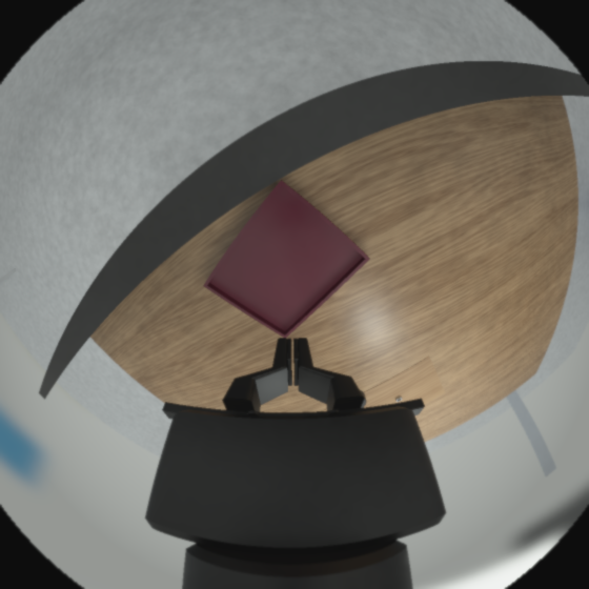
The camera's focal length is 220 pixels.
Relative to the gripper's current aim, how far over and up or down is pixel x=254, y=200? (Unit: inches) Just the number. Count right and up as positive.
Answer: -1.8, 2.6
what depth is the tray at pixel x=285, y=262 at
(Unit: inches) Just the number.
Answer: 12.1
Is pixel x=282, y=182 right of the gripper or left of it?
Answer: left
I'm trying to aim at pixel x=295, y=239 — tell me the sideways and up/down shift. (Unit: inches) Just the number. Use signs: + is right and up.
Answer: 0.2, 0.5
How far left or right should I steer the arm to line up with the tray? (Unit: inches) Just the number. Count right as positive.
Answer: -0.3
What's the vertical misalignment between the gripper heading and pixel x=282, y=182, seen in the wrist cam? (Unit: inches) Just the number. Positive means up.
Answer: 3.5
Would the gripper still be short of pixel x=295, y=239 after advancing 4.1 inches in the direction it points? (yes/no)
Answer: Yes.
